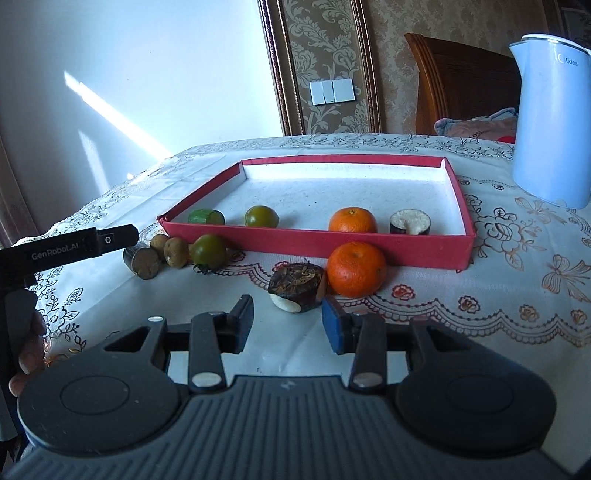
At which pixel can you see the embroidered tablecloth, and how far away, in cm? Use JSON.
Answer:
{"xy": [517, 295], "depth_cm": 15.3}

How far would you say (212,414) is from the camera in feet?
0.146

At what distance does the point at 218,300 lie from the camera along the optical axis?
0.220 metres

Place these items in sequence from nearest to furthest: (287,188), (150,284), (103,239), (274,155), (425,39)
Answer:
(103,239) < (150,284) < (287,188) < (274,155) < (425,39)

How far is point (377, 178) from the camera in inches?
14.22

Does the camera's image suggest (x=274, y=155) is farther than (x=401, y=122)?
No

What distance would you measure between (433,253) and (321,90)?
2.997ft

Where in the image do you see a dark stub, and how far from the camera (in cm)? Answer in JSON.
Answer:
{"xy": [142, 262], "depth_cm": 25.5}

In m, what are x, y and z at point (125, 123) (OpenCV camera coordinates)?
(-0.620, -0.422, 0.861)

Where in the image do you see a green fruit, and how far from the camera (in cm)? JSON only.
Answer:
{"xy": [261, 216], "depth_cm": 27.4}

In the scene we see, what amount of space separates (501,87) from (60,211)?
236.8 centimetres

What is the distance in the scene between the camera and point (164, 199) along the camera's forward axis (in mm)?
462

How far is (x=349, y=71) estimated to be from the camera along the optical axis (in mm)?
915

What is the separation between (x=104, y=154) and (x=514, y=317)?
1223mm

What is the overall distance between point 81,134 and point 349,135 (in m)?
1.005

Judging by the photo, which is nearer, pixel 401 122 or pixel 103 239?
pixel 103 239

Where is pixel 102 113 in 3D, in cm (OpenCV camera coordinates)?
(-71.6, -46.5, 81.2)

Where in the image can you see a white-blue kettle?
[550,107]

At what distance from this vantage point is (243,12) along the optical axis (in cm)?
74.8

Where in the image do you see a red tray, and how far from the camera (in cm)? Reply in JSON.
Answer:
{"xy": [419, 251], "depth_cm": 19.7}

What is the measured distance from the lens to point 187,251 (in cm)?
26.8

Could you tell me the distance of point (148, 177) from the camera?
64.4 centimetres
